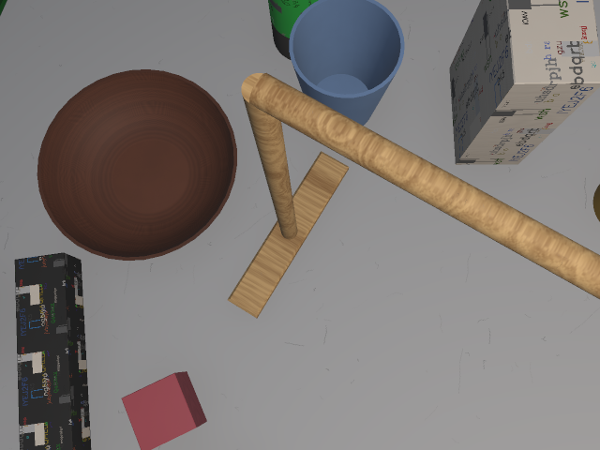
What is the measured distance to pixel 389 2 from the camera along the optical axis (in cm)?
57.1

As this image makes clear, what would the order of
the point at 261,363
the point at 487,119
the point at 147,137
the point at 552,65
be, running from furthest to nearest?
the point at 147,137 > the point at 261,363 > the point at 487,119 > the point at 552,65

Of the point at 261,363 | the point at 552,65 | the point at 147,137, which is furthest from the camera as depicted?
the point at 147,137

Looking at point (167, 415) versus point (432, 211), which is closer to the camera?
point (167, 415)

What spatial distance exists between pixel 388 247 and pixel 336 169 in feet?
0.279

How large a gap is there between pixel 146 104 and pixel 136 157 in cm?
5.1

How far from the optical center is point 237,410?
0.488 metres

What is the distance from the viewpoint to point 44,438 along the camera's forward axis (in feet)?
1.477

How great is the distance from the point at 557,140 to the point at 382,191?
171 millimetres

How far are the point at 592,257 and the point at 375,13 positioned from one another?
312mm

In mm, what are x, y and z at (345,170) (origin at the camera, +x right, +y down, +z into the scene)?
(41, -50, 522)

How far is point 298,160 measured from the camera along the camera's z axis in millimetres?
537

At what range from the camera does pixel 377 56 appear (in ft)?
1.638

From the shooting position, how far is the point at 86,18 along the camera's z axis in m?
0.577

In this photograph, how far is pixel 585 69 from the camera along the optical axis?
0.373 m

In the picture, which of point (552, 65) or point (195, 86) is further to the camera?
point (195, 86)

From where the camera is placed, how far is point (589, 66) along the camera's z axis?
1.227 feet

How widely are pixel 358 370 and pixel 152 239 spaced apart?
0.704ft

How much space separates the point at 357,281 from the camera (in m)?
0.510

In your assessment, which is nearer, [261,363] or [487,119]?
[487,119]

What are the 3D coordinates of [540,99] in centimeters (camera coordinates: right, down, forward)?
(16.7, -8.7, 39.6)

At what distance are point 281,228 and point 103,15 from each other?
301 millimetres

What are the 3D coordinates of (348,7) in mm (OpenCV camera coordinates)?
(39, -177, 466)
